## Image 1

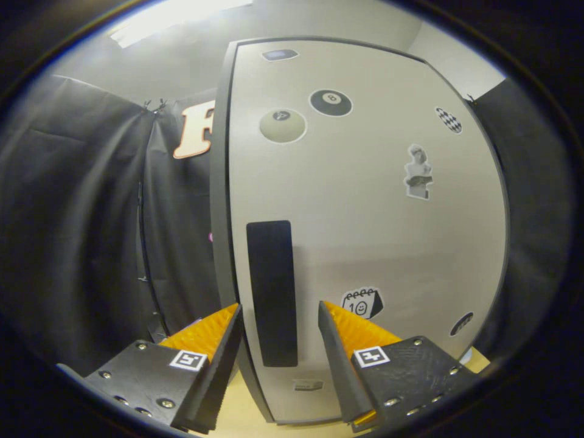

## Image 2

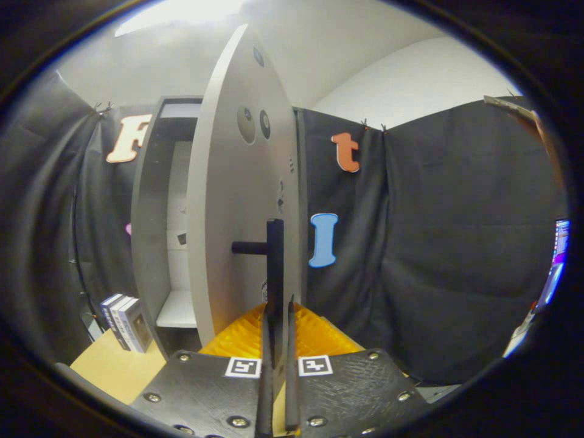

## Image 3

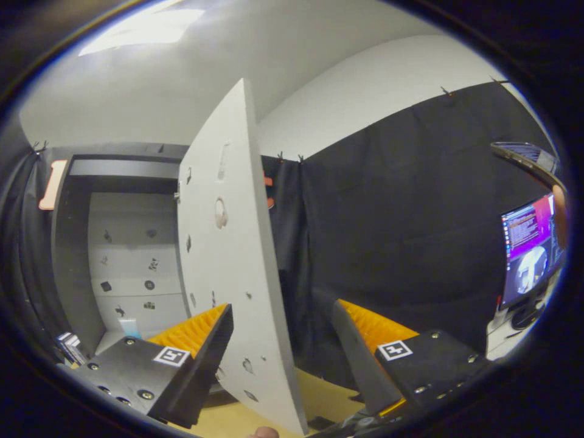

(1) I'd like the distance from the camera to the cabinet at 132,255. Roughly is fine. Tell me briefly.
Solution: It's 54 centimetres away.
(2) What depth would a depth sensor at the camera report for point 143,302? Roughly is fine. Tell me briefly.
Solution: Around 50 centimetres.
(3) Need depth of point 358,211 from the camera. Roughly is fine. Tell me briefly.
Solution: It's 100 centimetres away.
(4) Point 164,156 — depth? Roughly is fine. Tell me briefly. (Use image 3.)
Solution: Depth: 46 centimetres.
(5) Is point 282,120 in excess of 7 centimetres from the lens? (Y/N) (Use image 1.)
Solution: Y.
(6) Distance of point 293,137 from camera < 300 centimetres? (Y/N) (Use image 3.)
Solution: Y.
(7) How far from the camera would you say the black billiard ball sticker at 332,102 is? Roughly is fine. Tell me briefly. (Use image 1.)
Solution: Close to 17 centimetres.
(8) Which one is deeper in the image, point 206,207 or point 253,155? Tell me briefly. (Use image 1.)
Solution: point 206,207
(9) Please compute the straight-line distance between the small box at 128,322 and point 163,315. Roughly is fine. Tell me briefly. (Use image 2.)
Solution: The distance is about 28 centimetres.
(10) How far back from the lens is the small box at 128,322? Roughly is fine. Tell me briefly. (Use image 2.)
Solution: It's roughly 42 centimetres from the lens.
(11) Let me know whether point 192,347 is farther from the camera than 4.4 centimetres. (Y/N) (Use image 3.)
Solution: Y.
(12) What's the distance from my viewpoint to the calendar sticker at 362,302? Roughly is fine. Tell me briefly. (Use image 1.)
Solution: Approximately 15 centimetres.
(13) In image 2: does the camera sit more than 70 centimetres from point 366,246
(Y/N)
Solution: Y.
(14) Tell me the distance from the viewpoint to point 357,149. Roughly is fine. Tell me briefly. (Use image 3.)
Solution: 106 centimetres, roughly.
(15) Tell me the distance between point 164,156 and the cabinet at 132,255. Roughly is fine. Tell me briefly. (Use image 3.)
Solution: My estimate is 42 centimetres.
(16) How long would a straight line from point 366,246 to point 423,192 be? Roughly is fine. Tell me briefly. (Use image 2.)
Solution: Around 48 centimetres.
